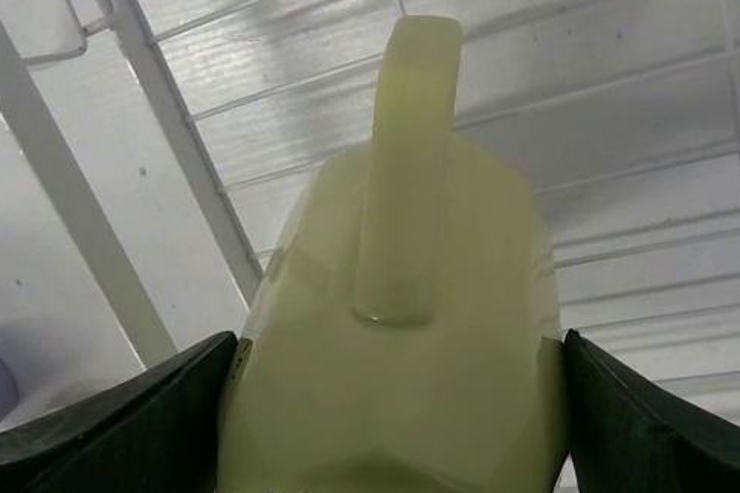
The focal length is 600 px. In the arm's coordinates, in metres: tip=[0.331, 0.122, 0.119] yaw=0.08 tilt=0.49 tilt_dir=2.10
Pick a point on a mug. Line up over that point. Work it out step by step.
Mug: at (392, 443)
Going straight down, the gripper lands at: (398, 350)
Error right in the picture ≈ 0.012 m
Error up in the picture ≈ 0.010 m (as if seen from straight overhead; perspective puts the point's pixel below the landing spot)
Picture right, in the arm's axes = (cos(yaw), sin(yaw)) = (cos(0.08), sin(0.08)) = (0.997, 0.080)
Picture up, in the arm's axes = (-sin(yaw), cos(yaw)) = (-0.080, 0.997)
Move = error right * picture right + error up * picture up = 0.012 * (0.997, 0.080) + 0.010 * (-0.080, 0.997) = (0.011, 0.011) m
Target = tip + move = (0.331, 0.122) + (0.011, 0.011) = (0.342, 0.133) m
Length of the move = sqrt(0.011^2 + 0.011^2) = 0.016 m
Lined up already (within 0.02 m)? 0.016 < 0.02, so yes
